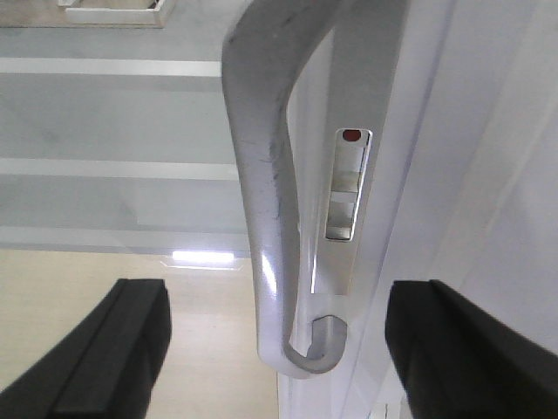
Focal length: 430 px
In terms of distance from the camera, does the handle near <266, 193> exceed pixel <426, 321>?
A. No B. Yes
Answer:
B
How far into the scene is pixel <286, 320>, counting from the camera?
A. 47.1 cm B. 25.5 cm C. 13.8 cm
Answer:
B
Order pixel <414, 358> and pixel <236, 397> by distance to the camera: which is closest?
A. pixel <236, 397> B. pixel <414, 358>
Answer:
B
How do pixel <75, 378> and pixel <39, 342> compare, which is closer to the camera?
A. pixel <75, 378> B. pixel <39, 342>
Answer:
A
What's the distance from my viewpoint to pixel <338, 298>?
A. 56.1 cm B. 30.8 cm C. 17.0 cm
Answer:
B
What distance is there between pixel <75, 378> and the handle near <266, 193>?
A. 11.2 cm B. 5.9 cm
Answer:
A
